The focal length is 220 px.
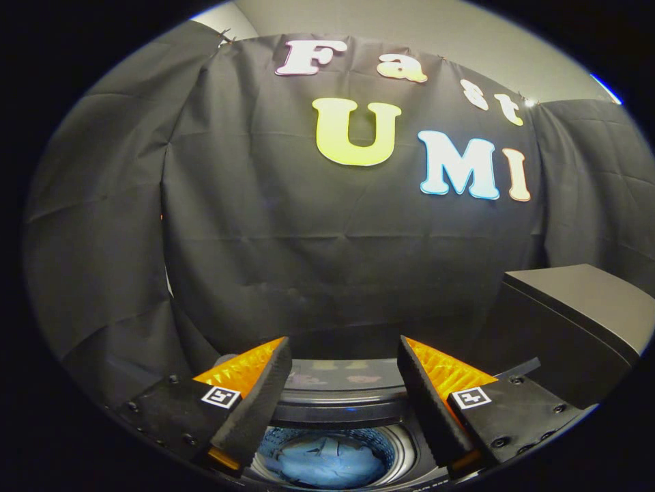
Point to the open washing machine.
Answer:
[344, 403]

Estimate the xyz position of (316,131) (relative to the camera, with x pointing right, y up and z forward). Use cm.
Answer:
(-4.6, 44.7, 67.0)

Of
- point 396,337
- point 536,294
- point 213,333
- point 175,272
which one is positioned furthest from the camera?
point 396,337

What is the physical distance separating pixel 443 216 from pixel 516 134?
77.8 cm

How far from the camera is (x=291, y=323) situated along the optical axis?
0.744m

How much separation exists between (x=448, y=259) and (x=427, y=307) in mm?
233

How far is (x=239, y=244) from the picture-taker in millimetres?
653

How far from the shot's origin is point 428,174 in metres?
0.717

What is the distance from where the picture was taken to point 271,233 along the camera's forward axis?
686 millimetres

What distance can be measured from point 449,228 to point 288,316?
69.4 centimetres

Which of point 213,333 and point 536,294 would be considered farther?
point 213,333

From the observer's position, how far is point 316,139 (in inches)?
26.59

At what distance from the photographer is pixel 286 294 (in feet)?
2.381

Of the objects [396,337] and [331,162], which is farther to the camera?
[396,337]

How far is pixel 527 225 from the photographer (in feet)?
2.466

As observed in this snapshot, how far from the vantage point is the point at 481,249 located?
2.496 ft

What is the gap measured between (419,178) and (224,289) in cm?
78.5

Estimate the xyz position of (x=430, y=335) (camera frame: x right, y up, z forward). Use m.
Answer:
(0.438, -0.439, 0.814)
